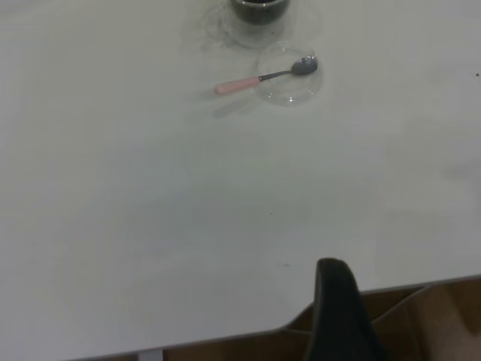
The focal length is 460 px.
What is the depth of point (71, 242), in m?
0.486
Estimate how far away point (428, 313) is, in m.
1.170
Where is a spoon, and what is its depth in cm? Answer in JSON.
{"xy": [306, 65], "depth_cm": 57.0}
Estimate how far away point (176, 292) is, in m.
0.461
